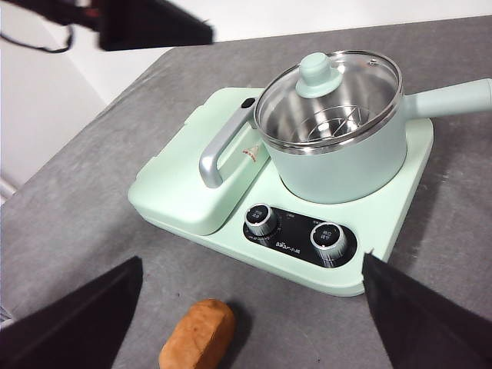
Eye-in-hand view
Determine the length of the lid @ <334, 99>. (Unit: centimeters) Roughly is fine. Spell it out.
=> sixteen centimetres
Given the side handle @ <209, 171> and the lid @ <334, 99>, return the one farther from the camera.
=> the side handle
